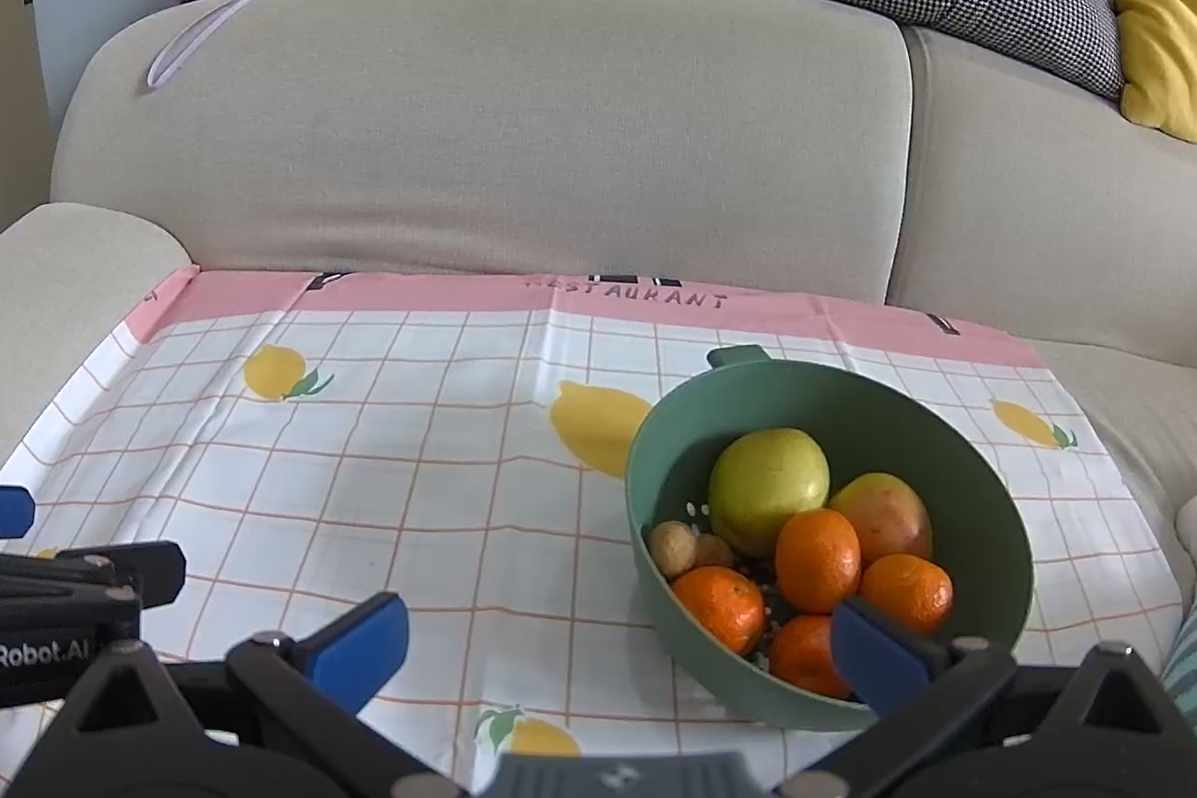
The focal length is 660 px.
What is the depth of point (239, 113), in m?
0.533
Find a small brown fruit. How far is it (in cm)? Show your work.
Pixel: (671, 542)
Opposite edges: (660, 524), (687, 571)
Apparent size = sqrt((687 - 660)^2 + (571 - 524)^2) = 54 px
Actual size: about 2.5 cm
Depth = focal length * actual size / apparent size = 660 * 2.5 / 54 = 30.6 cm
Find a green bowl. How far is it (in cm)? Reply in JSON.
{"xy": [867, 426], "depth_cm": 35.5}
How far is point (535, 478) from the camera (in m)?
0.378
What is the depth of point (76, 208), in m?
0.532
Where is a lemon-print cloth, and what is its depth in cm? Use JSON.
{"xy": [328, 438], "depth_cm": 39.4}
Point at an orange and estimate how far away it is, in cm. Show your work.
Pixel: (725, 601)
Opposite edges: (694, 569), (759, 637)
Apparent size = sqrt((759 - 694)^2 + (637 - 569)^2) = 94 px
Actual size: about 4.3 cm
Depth = focal length * actual size / apparent size = 660 * 4.3 / 94 = 30.2 cm
